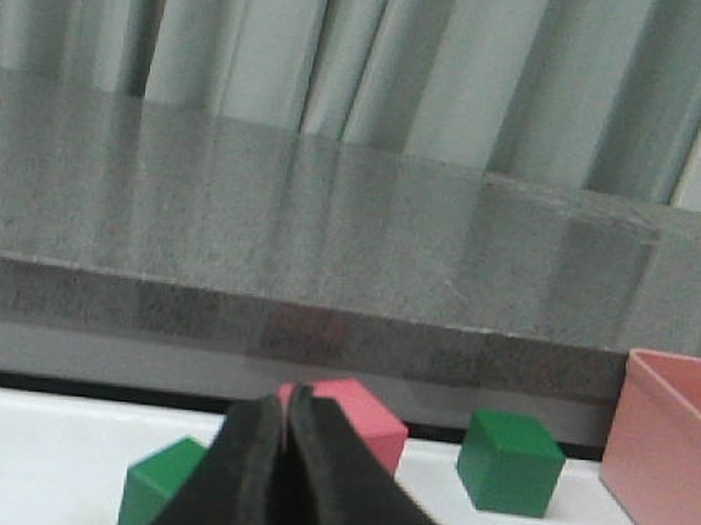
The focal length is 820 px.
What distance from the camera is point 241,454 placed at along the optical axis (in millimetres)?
102

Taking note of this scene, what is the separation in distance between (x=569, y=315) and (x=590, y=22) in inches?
28.35

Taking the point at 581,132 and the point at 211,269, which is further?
the point at 581,132

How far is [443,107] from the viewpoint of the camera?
1.24 metres

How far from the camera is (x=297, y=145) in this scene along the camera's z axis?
1.07 m

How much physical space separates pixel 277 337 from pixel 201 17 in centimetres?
67.9

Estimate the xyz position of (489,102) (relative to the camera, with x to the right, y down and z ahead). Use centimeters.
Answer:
(20.3, -23.5, 122.7)

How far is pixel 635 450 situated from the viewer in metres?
0.59

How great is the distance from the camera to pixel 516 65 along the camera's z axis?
1209 mm

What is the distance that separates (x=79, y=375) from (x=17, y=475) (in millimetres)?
104

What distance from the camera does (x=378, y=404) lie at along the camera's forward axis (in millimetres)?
530

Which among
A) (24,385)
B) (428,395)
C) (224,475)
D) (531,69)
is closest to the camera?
(224,475)

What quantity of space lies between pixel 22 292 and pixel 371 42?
76.0cm

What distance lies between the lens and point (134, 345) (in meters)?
0.56

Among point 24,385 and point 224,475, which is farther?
point 24,385

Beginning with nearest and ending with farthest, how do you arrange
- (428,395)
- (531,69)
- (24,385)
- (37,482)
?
(37,482)
(24,385)
(428,395)
(531,69)

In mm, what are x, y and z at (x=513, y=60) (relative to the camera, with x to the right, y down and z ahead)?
(232, -290, 1205)

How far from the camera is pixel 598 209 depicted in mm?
1162

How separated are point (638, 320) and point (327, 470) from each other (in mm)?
652

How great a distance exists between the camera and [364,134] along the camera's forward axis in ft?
3.92

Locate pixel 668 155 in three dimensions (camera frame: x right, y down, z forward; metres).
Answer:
(0.495, -0.167, 1.337)

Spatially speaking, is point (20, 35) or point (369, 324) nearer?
point (369, 324)

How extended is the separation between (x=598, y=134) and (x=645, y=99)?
0.299ft
